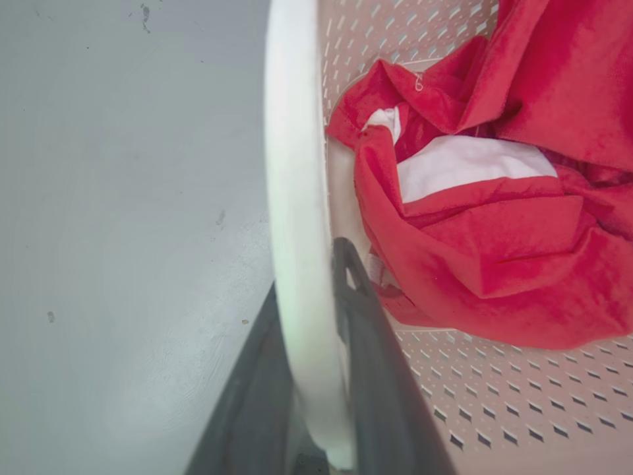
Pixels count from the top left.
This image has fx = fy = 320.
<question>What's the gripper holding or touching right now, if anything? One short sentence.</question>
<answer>The gripper's fingers are on either side of the pale rim and seem to be gripping it.</answer>
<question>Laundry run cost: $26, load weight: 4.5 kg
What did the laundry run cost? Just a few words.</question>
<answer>$26</answer>
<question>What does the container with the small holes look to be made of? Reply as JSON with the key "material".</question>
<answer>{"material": "plastic"}</answer>
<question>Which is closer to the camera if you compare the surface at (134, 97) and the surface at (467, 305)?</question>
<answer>the surface at (467, 305)</answer>
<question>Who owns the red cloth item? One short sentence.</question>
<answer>I can't tell who owns it from the photo.</answer>
